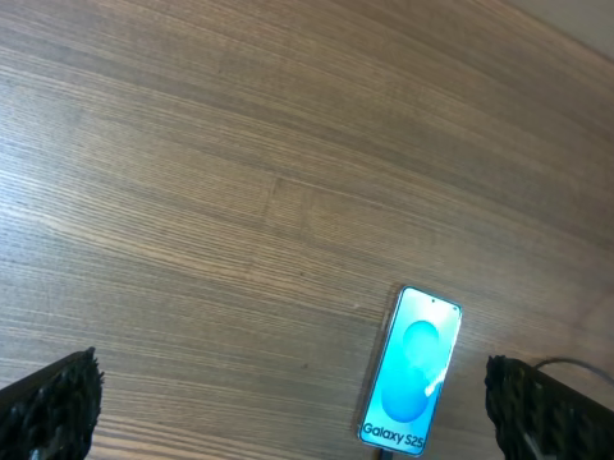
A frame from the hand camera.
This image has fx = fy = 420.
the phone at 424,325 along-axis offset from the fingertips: 9.6 in
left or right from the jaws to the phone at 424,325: right
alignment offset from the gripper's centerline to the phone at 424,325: 4.6 in to the right / 7.1 in down
